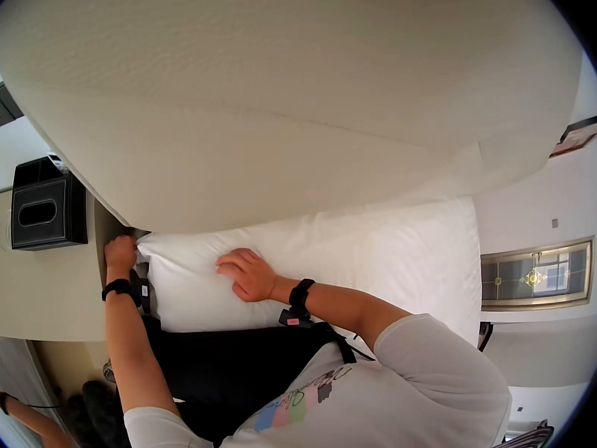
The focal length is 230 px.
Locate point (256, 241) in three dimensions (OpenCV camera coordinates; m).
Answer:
(-0.089, 0.037, 0.485)

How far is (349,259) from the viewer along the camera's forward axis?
577 mm

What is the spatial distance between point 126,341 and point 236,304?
0.236m

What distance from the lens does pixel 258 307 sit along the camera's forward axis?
0.471m

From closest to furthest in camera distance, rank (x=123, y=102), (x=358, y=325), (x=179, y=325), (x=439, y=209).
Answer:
(x=358, y=325) < (x=179, y=325) < (x=123, y=102) < (x=439, y=209)

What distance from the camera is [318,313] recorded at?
41.2 centimetres

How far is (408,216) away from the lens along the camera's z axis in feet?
2.392

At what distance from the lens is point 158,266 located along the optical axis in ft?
1.215

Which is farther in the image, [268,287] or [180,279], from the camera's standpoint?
[268,287]

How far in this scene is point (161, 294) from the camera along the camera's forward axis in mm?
372

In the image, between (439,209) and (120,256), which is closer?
(120,256)

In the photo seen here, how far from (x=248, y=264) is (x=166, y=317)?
0.210 metres

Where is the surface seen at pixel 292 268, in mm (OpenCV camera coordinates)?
(-13, 100, 515)

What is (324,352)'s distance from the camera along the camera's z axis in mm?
392

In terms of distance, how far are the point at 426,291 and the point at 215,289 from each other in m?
0.733

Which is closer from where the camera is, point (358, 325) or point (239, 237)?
point (358, 325)

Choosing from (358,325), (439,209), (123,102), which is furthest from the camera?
(439,209)

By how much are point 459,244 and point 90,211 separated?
1.417 metres

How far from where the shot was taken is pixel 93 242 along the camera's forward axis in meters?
0.332

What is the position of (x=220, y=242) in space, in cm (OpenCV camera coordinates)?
(-15.7, 3.8, 44.5)

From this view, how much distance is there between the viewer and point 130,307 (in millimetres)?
302

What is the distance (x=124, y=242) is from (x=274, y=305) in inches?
14.78

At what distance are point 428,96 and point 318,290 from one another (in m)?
0.985
